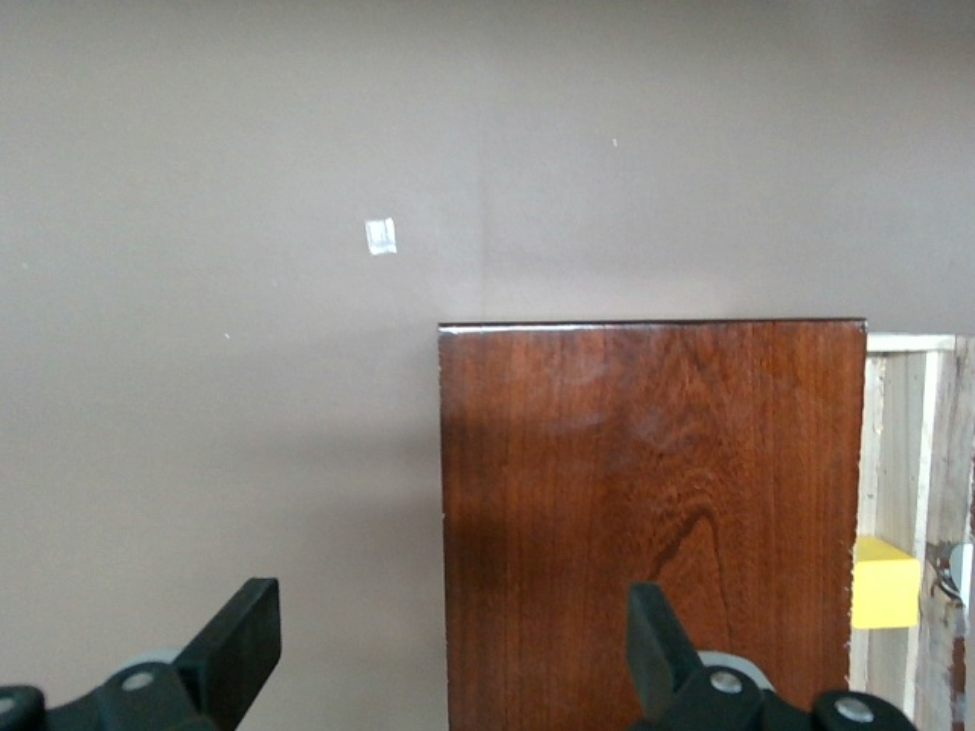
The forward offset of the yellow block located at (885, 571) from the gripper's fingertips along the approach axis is 0.240m.
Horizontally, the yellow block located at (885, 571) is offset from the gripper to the right.
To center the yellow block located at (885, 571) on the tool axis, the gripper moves 0.287m to the right and 0.100m down.
